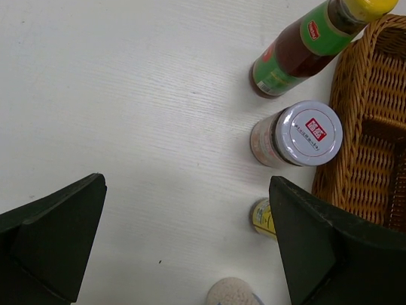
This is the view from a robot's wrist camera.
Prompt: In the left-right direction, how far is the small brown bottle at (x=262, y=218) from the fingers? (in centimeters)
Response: Right 8 centimeters

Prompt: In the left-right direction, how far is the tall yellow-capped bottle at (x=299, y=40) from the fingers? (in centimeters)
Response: Right 9 centimeters

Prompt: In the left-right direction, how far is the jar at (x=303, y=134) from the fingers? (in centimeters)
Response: Right 10 centimeters

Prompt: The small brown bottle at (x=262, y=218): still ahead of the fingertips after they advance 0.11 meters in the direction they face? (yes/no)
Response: No

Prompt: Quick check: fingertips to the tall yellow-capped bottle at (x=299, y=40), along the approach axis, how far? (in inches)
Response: 6 inches

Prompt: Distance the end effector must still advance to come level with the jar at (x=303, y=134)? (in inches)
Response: 4 inches

